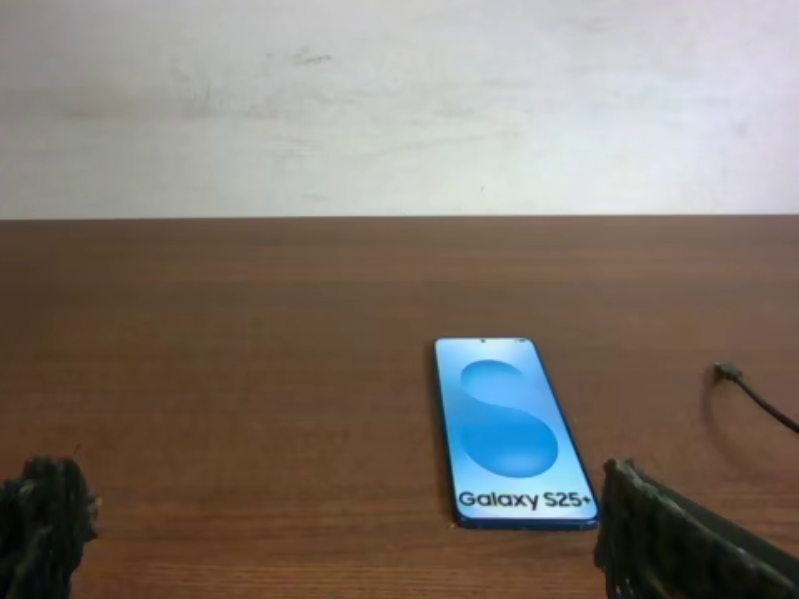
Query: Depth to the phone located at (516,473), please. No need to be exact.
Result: Close to 30 centimeters.
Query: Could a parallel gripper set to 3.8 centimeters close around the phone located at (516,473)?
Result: no
